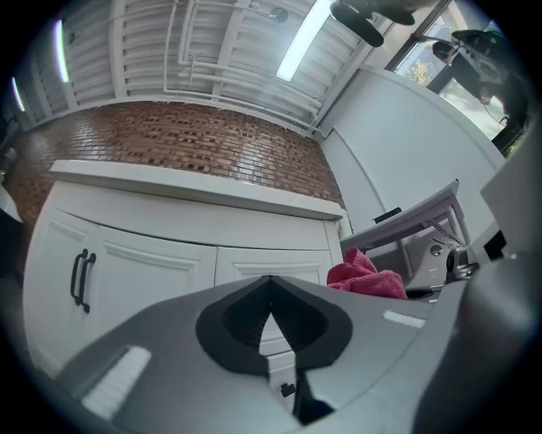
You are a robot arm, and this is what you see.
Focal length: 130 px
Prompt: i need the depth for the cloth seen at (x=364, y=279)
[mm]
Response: 103 mm

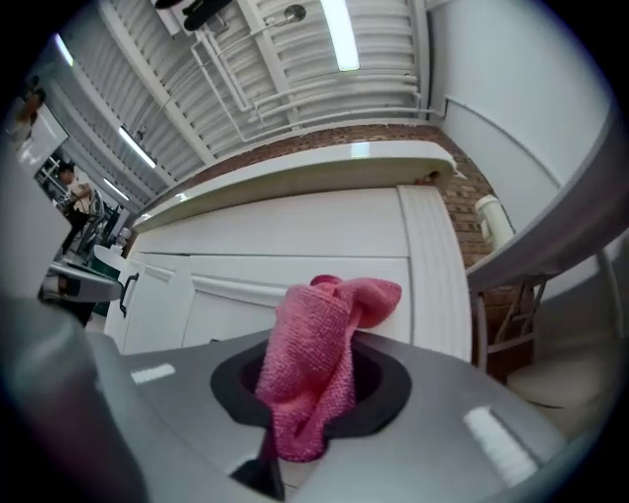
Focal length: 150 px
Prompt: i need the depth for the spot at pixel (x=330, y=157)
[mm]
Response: 152 mm

